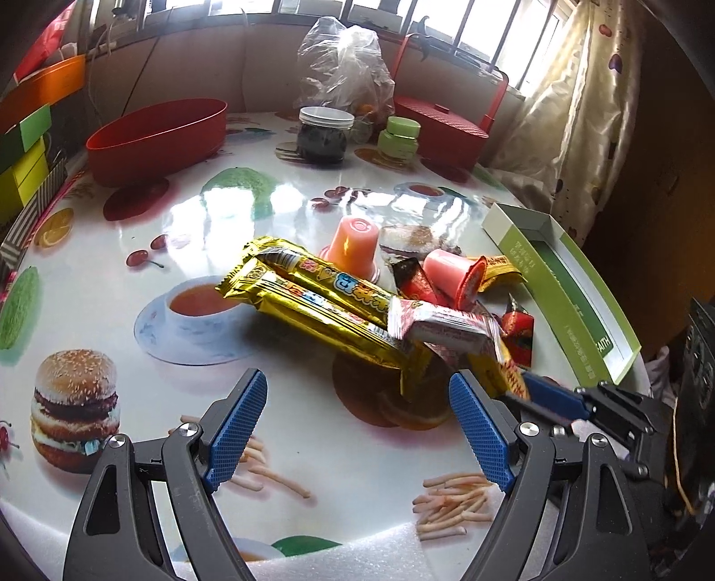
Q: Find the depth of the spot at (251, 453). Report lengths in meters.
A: approx. 0.117 m
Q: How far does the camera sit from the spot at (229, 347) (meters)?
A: approx. 0.148 m
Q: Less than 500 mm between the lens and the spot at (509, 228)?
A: yes
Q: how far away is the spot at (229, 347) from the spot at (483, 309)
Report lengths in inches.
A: approx. 7.4 in
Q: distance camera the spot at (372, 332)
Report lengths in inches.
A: approx. 5.9 in
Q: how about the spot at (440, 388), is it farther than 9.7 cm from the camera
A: yes
